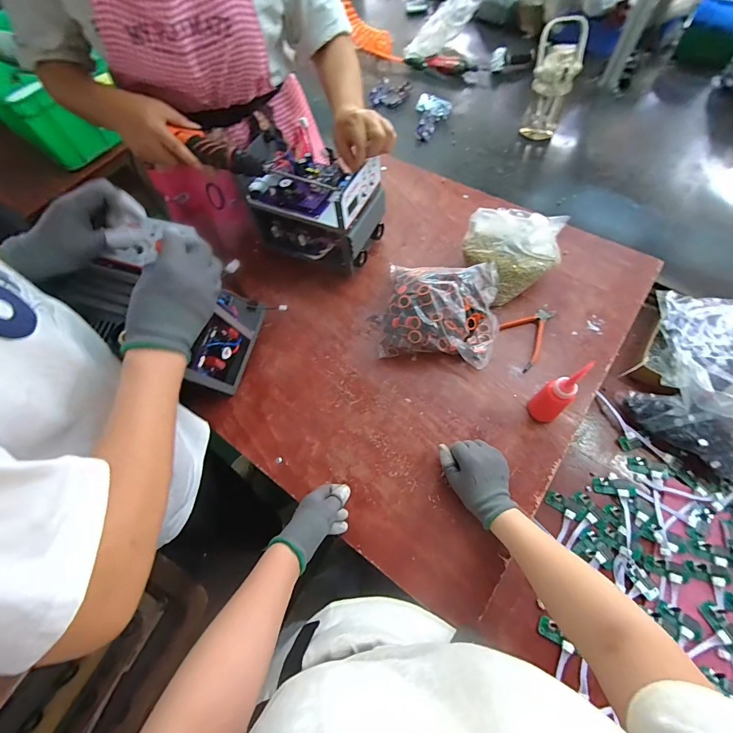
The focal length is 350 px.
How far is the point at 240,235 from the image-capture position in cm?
86.6

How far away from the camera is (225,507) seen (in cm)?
129.3

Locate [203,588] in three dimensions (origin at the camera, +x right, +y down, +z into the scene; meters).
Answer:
(-0.547, 0.748, 1.182)

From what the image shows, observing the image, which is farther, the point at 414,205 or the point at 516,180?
the point at 516,180

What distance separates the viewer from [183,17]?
1.822 feet

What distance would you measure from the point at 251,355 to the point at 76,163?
990 millimetres

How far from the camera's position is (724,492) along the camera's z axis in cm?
59.4

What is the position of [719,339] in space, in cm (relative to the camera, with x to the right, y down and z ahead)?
(62.3, -4.6, 62.6)

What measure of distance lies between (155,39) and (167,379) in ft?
1.943

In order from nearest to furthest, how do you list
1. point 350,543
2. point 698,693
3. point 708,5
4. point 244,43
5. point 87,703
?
point 698,693, point 350,543, point 244,43, point 87,703, point 708,5

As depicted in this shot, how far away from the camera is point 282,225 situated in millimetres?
751

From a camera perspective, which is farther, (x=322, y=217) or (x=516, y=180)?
(x=516, y=180)

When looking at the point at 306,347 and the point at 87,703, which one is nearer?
the point at 306,347

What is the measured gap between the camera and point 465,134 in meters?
1.011

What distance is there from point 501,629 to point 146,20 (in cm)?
106.7

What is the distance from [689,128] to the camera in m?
0.977

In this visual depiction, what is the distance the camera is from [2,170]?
1.102 meters

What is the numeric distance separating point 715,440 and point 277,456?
28.50 inches

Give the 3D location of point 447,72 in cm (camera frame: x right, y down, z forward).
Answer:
(27.1, -97.4, 118.9)

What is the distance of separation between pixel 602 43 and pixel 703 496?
1405 mm

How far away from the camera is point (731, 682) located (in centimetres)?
48.3

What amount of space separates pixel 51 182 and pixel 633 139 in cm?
171.1

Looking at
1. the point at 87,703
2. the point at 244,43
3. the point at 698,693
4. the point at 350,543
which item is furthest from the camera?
the point at 87,703
